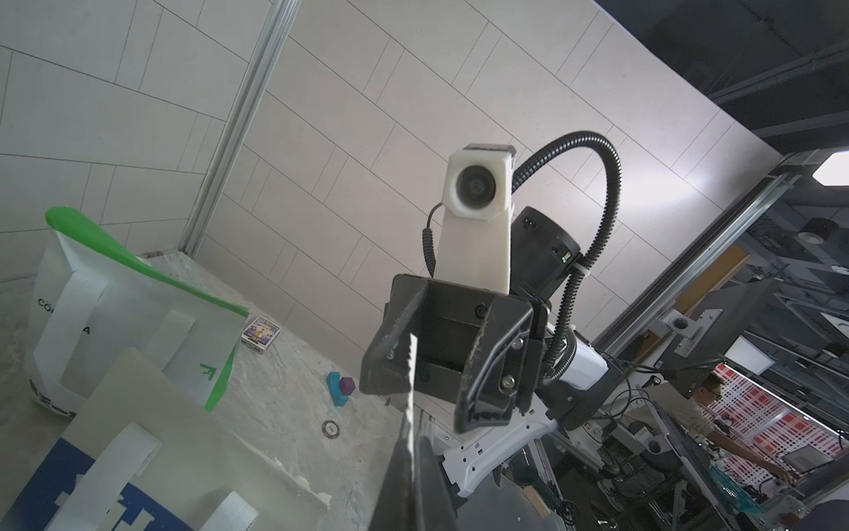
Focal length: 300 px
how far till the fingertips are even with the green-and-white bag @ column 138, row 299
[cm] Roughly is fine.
21 cm
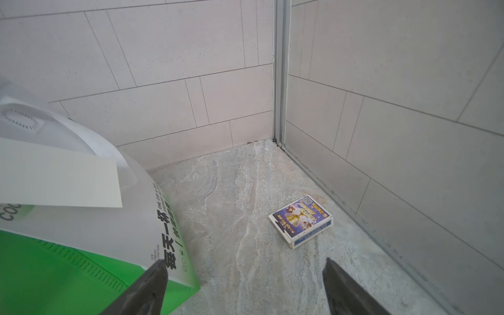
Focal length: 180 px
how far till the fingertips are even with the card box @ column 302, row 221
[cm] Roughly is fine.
17 cm
